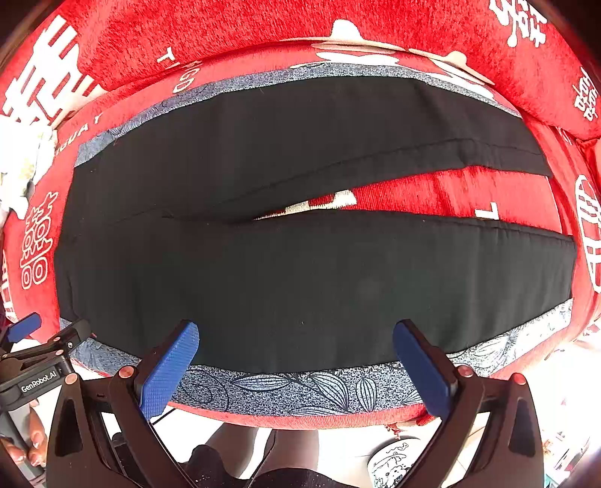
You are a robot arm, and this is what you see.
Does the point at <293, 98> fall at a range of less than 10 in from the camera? yes
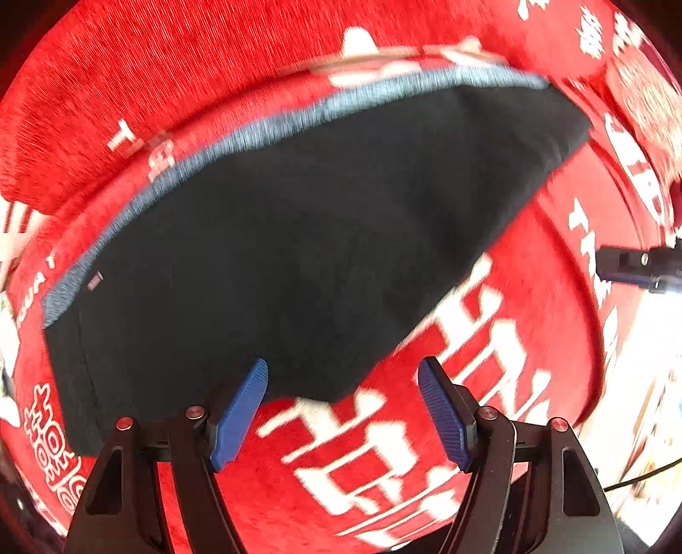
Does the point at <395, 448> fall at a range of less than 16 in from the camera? yes
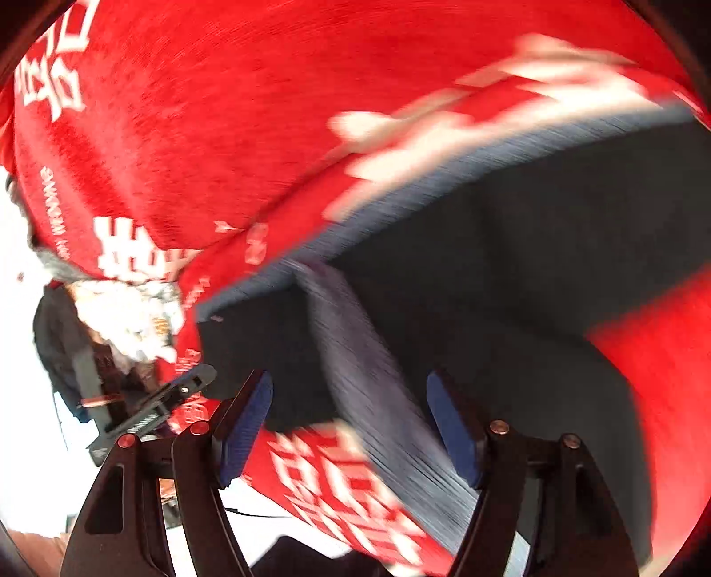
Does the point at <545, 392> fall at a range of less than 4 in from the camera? no
